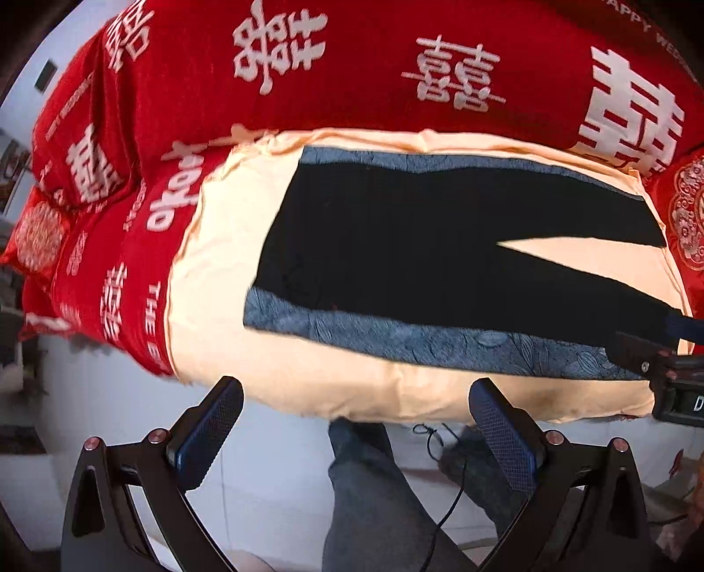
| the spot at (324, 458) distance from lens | 85.8 centimetres |
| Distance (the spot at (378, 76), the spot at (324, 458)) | 110.2 centimetres |
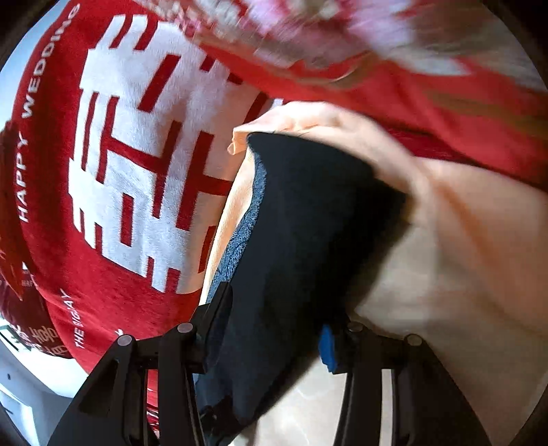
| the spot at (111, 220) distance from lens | 23.8 centimetres |
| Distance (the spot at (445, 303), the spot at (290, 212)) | 9.2 centimetres |
